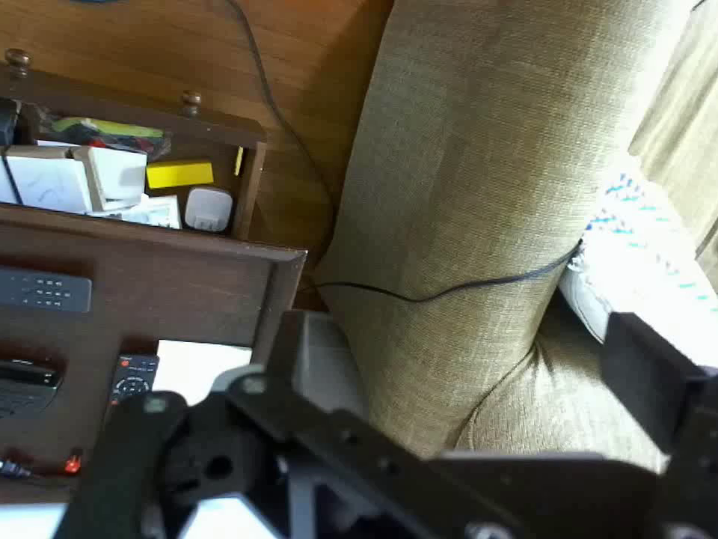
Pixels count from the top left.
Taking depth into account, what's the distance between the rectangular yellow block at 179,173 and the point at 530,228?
About 0.478 meters

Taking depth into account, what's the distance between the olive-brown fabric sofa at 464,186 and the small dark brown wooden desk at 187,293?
About 0.422 meters

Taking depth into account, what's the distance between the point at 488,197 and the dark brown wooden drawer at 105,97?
About 0.507 meters

